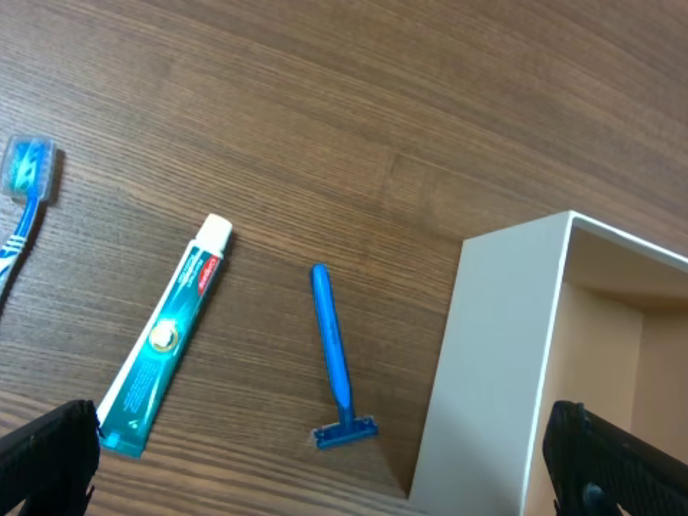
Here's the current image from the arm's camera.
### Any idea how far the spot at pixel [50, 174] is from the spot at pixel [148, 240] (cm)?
6.4 centimetres.

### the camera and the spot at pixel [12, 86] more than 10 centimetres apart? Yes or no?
Yes.

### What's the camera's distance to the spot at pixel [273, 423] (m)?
0.286 metres.

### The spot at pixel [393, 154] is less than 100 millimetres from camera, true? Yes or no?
No.

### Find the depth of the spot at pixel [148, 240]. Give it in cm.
27.6 centimetres.

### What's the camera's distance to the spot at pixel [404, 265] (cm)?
33.1 centimetres.

